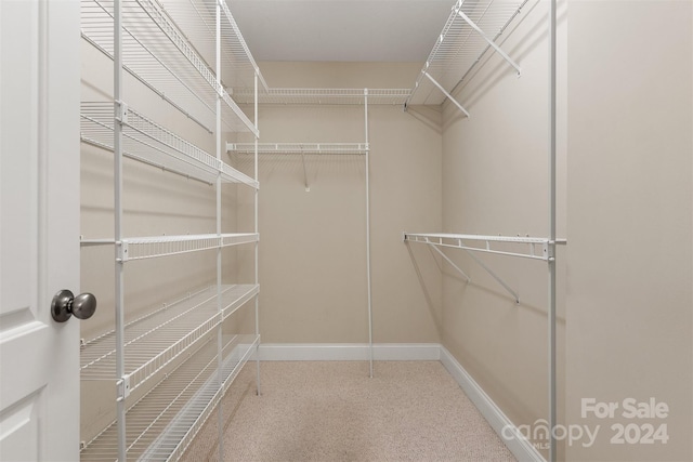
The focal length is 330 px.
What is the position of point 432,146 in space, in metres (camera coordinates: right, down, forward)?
(0.69, -0.67, 2.61)

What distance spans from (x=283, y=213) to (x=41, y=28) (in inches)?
79.5

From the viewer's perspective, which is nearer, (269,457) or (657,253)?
(657,253)

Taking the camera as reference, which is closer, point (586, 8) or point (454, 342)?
point (586, 8)

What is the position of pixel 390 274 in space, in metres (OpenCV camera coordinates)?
(0.35, 0.34, 2.60)

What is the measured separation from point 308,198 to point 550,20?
1919mm

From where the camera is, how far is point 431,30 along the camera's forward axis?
219cm

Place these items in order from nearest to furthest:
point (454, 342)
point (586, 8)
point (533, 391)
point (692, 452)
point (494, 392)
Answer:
1. point (692, 452)
2. point (586, 8)
3. point (533, 391)
4. point (494, 392)
5. point (454, 342)

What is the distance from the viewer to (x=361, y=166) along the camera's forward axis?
2.60 metres

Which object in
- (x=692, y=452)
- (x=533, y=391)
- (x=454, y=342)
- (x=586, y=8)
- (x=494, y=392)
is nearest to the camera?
(x=692, y=452)

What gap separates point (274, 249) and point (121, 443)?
1817mm

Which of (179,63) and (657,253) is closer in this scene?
(657,253)

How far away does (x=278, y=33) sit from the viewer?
2.20 meters

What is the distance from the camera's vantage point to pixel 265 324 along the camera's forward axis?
259cm

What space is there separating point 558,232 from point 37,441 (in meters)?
1.49

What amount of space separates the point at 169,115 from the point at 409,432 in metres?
2.01

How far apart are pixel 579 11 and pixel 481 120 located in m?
1.14

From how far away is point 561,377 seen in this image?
3.77ft

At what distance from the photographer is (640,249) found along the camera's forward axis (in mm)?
629

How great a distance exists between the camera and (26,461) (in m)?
0.55

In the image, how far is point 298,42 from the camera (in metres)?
2.31

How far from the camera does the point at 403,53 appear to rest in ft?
8.05

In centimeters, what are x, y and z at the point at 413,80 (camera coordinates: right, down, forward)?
(52, -119, 258)
